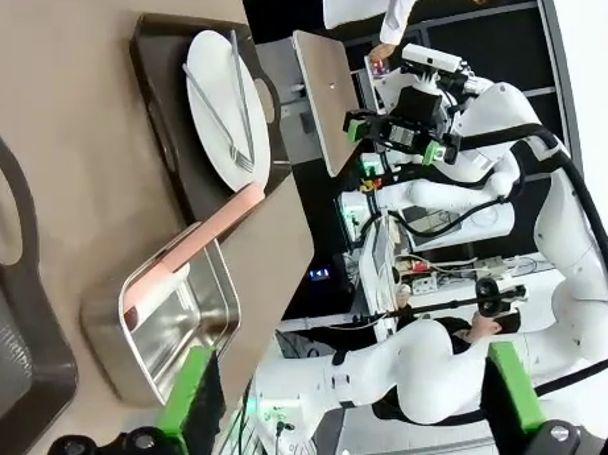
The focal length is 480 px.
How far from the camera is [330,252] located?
2.000 m

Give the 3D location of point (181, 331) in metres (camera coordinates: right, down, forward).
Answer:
(-0.133, 0.112, 0.498)

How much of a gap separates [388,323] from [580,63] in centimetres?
323.1

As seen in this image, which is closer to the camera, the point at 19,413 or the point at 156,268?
the point at 19,413

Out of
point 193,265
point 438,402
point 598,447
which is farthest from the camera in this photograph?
point 438,402

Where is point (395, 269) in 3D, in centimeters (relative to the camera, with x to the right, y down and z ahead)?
(55.4, 25.9, 288.4)

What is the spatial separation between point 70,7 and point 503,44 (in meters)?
4.401

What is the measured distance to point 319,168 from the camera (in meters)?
1.891

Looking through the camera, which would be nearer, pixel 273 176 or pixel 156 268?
pixel 156 268

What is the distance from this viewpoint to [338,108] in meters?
2.239

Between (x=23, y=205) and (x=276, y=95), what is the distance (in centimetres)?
71.9

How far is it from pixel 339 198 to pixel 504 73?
310.0 centimetres

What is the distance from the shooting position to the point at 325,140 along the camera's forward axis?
1.849 metres

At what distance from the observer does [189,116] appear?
611 mm

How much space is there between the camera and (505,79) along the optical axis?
413.6cm

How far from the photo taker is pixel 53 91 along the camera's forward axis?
375 mm

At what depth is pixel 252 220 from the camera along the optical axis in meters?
0.748

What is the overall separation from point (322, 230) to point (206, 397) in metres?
1.846

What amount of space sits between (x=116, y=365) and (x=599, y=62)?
15.232 ft

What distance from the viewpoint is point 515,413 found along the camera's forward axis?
108 mm

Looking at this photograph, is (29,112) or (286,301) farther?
(286,301)

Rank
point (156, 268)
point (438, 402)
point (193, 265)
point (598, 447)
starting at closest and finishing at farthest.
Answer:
point (598, 447)
point (156, 268)
point (193, 265)
point (438, 402)

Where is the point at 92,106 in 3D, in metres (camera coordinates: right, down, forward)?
(-0.208, -0.117, 0.429)
